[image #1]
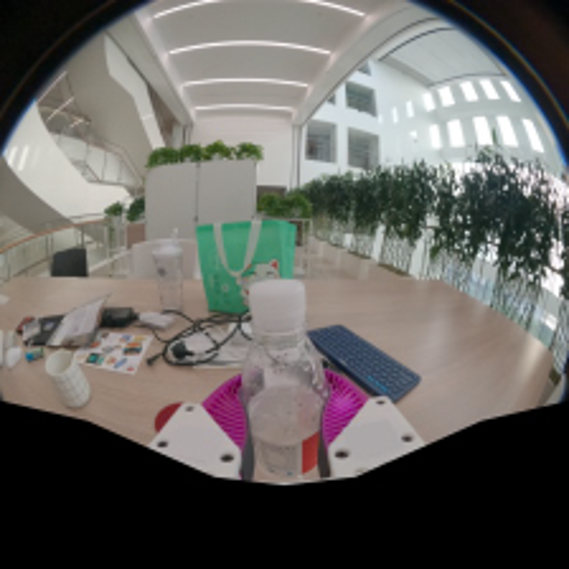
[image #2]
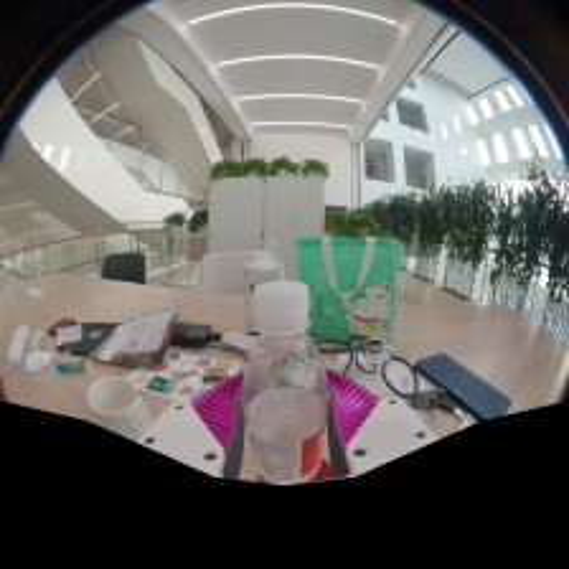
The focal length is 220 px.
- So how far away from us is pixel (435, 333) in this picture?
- 55 cm
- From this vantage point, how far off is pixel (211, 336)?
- 49 cm
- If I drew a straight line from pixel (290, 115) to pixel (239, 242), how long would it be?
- 580 cm
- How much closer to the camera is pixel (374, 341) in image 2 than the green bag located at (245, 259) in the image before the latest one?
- 11 cm
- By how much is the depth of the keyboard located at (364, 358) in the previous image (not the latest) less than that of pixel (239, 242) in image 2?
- 243 cm
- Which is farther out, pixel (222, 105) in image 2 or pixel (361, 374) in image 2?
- pixel (222, 105) in image 2
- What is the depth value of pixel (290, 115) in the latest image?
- 573 cm
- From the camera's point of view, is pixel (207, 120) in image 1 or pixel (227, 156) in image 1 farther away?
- pixel (207, 120) in image 1
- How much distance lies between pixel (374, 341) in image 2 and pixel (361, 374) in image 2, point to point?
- 8 cm
